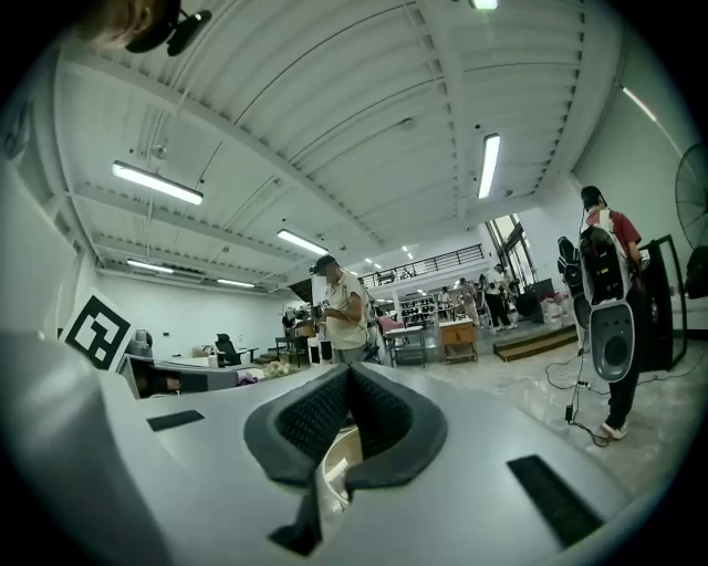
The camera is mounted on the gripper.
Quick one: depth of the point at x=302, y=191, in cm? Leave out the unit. 189.1
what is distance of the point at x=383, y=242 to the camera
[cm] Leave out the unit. 392.8
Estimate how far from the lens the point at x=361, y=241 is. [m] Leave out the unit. 3.730
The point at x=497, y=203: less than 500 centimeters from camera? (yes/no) Yes
